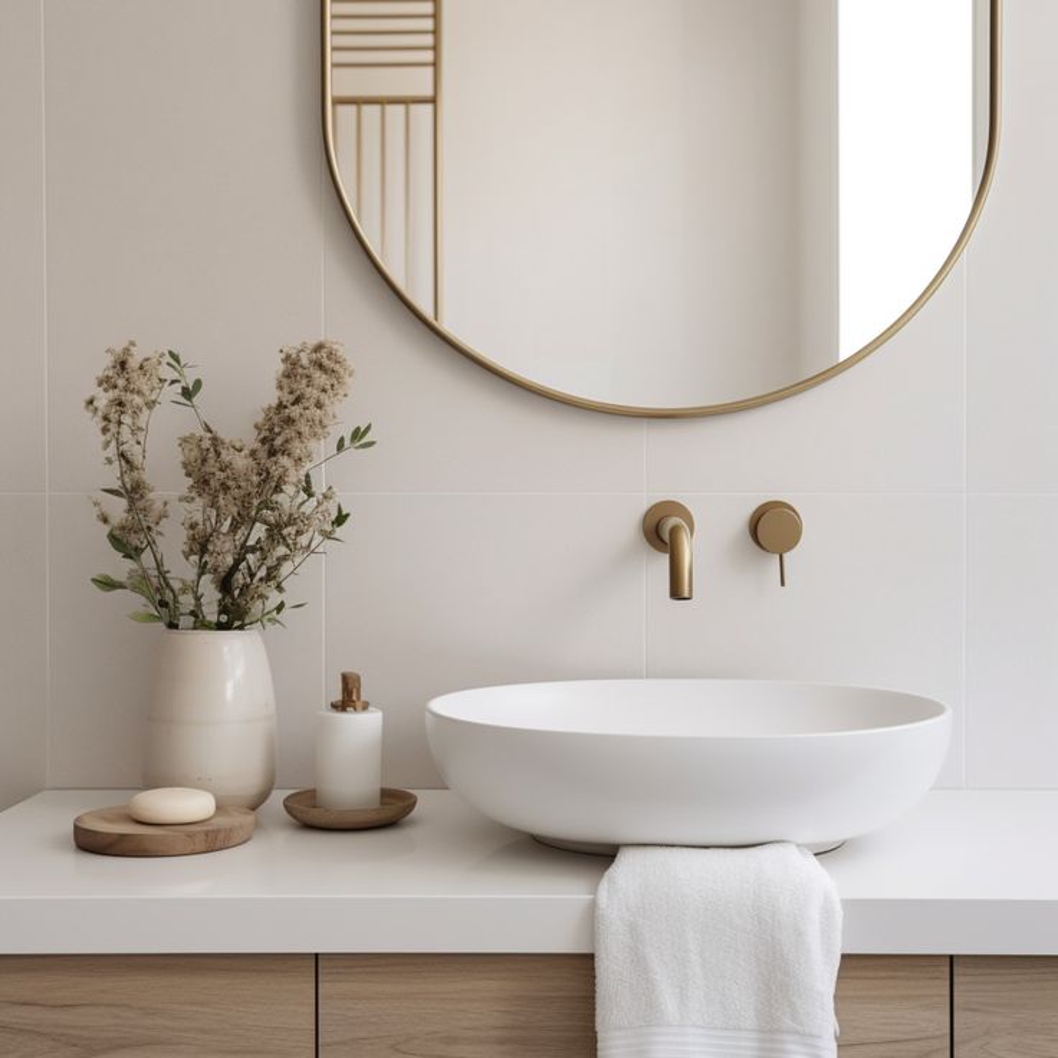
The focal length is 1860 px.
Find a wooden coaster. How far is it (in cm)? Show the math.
Location: (160, 835)
Edges: (74, 834), (252, 831)
Size in the image = √((252 - 74)² + (834 - 831)²) = 178 px
Actual size ≈ 13.4 cm
Depth = focal length × actual size / size in the image = 1860 × 13.4 / 178 = 140.0 cm
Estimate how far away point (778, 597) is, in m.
1.66
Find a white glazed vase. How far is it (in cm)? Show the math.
Location: (213, 718)
Edges: (206, 631), (220, 805)
Size in the image = √((220 - 206)² + (805 - 631)²) = 175 px
Actual size ≈ 14.1 cm
Depth = focal length × actual size / size in the image = 1860 × 14.1 / 175 = 149.9 cm
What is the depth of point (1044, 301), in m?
1.67
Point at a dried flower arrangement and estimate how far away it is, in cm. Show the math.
Location: (223, 489)
Edges: (171, 627), (286, 348)
Size in the image = √((286 - 171)² + (627 - 348)²) = 302 px
Actual size ≈ 24.6 cm
Depth = focal length × actual size / size in the image = 1860 × 24.6 / 302 = 151.5 cm
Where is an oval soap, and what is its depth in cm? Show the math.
Location: (173, 805)
Edges: (128, 807), (216, 804)
Size in the image = √((216 - 128)² + (807 - 804)²) = 88 px
Actual size ≈ 6.7 cm
Depth = focal length × actual size / size in the image = 1860 × 6.7 / 88 = 141.6 cm
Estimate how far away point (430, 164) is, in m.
1.65
